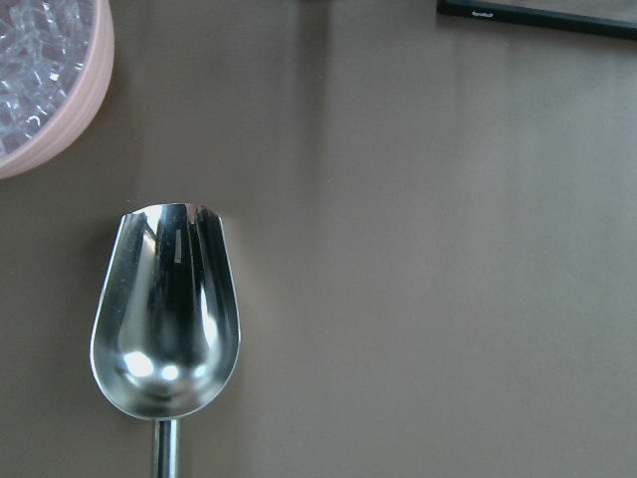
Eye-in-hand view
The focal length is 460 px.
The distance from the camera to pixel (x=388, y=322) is 14 inches.
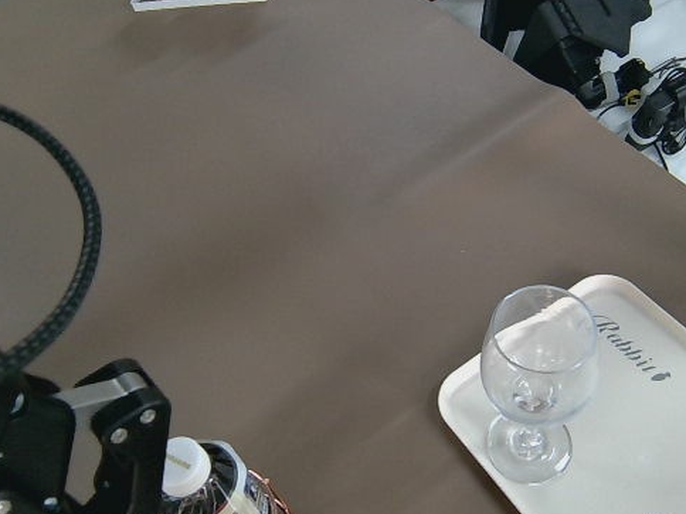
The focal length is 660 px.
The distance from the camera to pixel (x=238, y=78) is 36 inches.
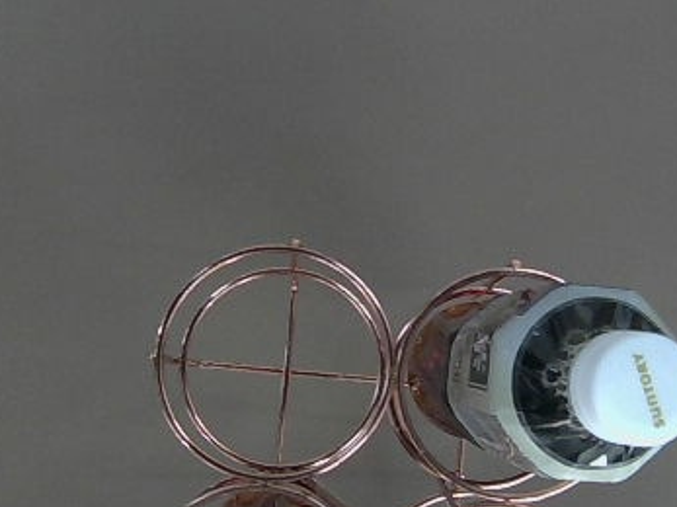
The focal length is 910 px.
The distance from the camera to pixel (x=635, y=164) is 20 inches.
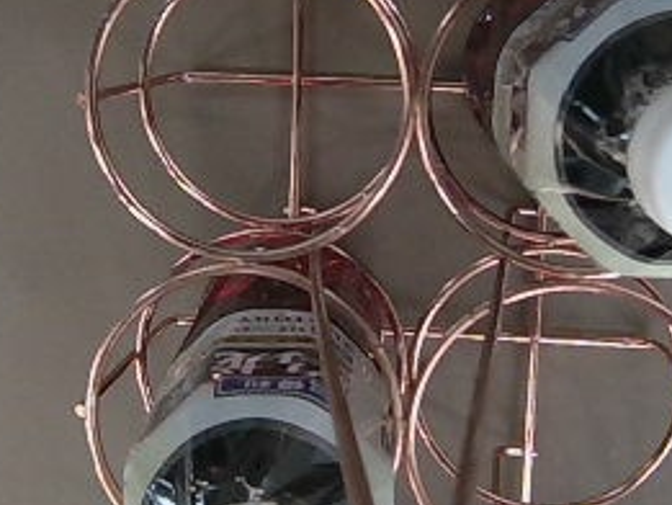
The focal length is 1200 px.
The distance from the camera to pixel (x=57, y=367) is 18 inches.
